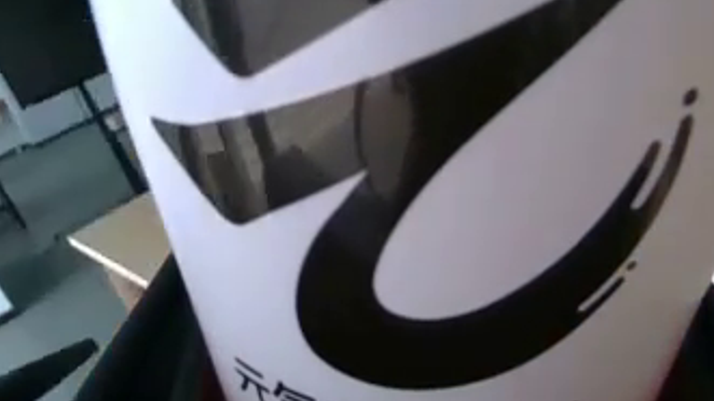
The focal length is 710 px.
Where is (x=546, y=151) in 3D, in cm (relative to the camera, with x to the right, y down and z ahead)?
(1.5, -0.4, 5.7)

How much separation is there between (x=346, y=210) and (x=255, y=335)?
2.1cm

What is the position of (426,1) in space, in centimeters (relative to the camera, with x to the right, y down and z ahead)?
(0.5, -1.4, 5.1)

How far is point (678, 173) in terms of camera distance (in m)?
0.061

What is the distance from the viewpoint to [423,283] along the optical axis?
64 millimetres

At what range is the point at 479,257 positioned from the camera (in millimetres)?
62

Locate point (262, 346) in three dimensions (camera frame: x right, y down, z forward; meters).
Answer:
(-0.010, 0.015, 0.074)

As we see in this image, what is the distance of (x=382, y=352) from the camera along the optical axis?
0.069m

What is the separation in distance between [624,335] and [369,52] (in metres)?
0.040

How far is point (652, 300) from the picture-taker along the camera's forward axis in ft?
0.228

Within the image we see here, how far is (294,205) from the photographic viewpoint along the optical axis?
62 mm

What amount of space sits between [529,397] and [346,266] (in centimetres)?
2.5

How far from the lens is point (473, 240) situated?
6.1 centimetres

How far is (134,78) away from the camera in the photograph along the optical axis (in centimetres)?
6.5

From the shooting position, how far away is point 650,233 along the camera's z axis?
64mm

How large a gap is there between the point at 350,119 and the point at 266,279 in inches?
0.78
